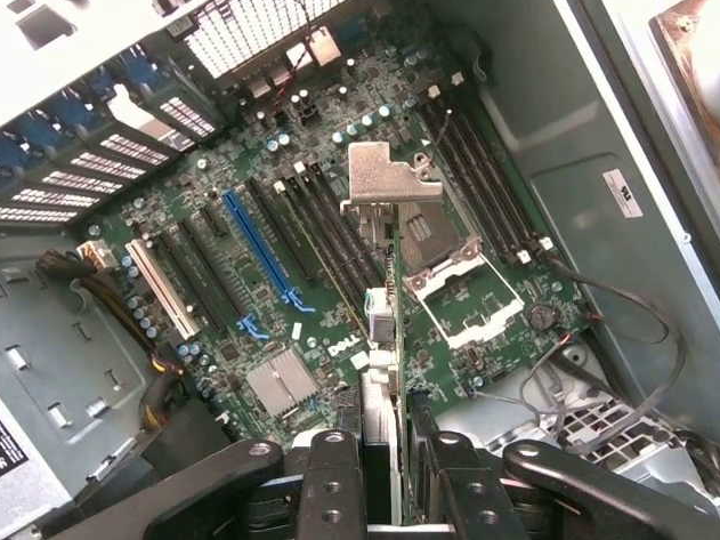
Out of the motherboard located at (x=277, y=383) and the gpu located at (x=388, y=183), which one is the farther away? Use a full sentence. Answer: From the camera's viewpoint, the farther of the motherboard located at (x=277, y=383) and the gpu located at (x=388, y=183) is the motherboard.
Find the distance between the spot at (x=462, y=279) and the gpu located at (x=388, y=183). Use a full sentence. Answer: The 3D distance between the spot at (x=462, y=279) and the gpu located at (x=388, y=183) comes to 244 millimetres.
I need to know if the spot at (x=103, y=277) is closer than 200 millimetres to the camera. Answer: No.
Next, the distance between the motherboard located at (x=277, y=383) and the spot at (x=573, y=193). Use a full sentence. Answer: From the motherboard located at (x=277, y=383) to the spot at (x=573, y=193) it is 260 millimetres.
Can you measure the spot at (x=436, y=112) to the spot at (x=160, y=476)? Use a full sentence. Answer: The distance of the spot at (x=436, y=112) from the spot at (x=160, y=476) is about 313 millimetres.
How far is it from the spot at (x=199, y=389) over to the spot at (x=305, y=428)? Use a full sentence. Answer: The segment joining the spot at (x=199, y=389) and the spot at (x=305, y=428) has a length of 91 millimetres.
Which is at a greater distance from the camera, the spot at (x=160, y=476) or the spot at (x=436, y=112)? Use a full sentence. Answer: Seen from the camera, of the spot at (x=160, y=476) and the spot at (x=436, y=112) the further one is the spot at (x=436, y=112).
